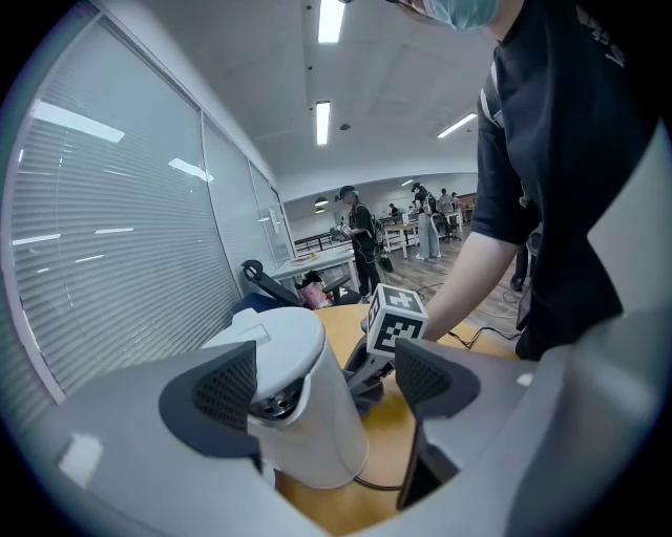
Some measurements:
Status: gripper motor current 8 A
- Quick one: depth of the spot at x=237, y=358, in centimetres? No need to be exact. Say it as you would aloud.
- six centimetres
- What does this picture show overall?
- A gripper's wide-angle view of a white appliance on a round wooden table, with a masked person in dark clothing beside it and other people working in a large room behind.
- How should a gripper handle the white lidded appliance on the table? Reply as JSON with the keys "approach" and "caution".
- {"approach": "Move in slowly and hold the body steady while working the lid gently", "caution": "Avoid tipping it, pulling the cable beside it or bumping the person's hand"}
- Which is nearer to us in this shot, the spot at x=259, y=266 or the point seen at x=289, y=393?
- the point seen at x=289, y=393
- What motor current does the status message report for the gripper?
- The reported gripper motor current is 8 A.
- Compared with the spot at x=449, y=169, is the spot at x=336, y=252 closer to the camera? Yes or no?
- yes
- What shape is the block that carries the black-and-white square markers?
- It is shaped like a cube.
